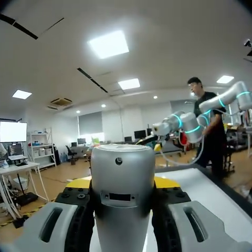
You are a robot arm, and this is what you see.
shallower of pixel (x=167, y=108) and the silver inspection probe at pixel (x=122, y=204): The silver inspection probe at pixel (x=122, y=204).
pixel (x=188, y=98) range from camera: 4.90 metres.
nearest to cam (pixel (x=110, y=149)|pixel (x=90, y=122)): Pixel (x=110, y=149).
direct distance pixel (x=167, y=108)–the silver inspection probe at pixel (x=122, y=204): 5.39 metres.
pixel (x=90, y=122) to pixel (x=110, y=149) straight line: 5.58 metres.
pixel (x=204, y=51) range from camera: 1.61 metres.
distance from pixel (x=30, y=143) to pixel (x=185, y=80): 5.98 metres.
